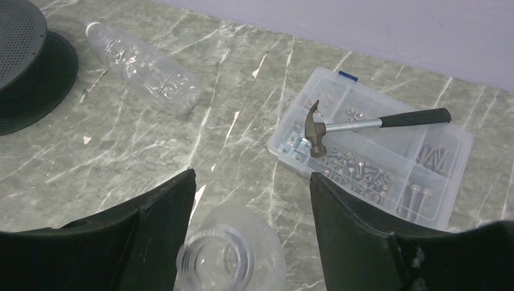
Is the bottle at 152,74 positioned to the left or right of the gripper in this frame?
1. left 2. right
1
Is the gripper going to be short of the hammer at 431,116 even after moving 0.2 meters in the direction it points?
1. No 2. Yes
1
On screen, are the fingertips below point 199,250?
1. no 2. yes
1
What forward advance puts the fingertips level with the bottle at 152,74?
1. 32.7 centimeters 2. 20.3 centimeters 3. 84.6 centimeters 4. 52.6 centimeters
2
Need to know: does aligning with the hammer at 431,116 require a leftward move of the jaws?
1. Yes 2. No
2
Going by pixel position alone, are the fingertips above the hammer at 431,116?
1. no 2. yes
1
